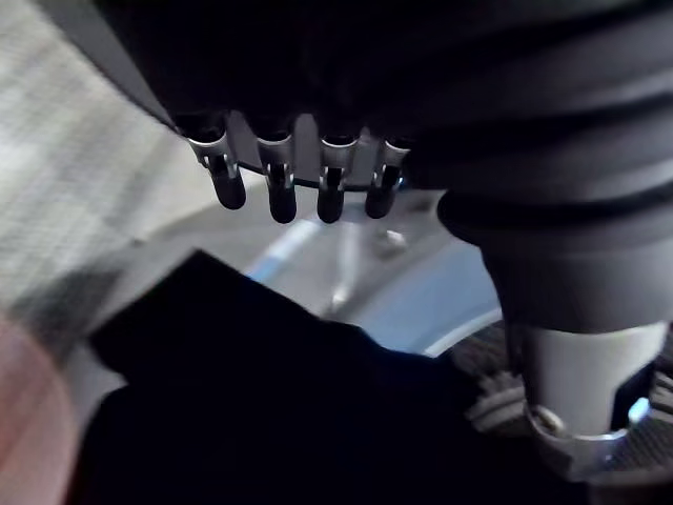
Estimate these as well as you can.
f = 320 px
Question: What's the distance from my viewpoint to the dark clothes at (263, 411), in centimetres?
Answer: Maybe 17.1 cm.

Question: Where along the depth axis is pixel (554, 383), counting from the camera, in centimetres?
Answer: 11.2 cm from the camera.

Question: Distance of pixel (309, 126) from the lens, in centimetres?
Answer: 13.7 cm from the camera.

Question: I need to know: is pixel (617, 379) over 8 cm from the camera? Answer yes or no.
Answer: Yes.

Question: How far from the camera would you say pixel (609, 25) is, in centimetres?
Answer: Depth: 3.8 cm.

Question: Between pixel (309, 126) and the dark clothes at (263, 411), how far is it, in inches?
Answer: Close to 5.8 in.

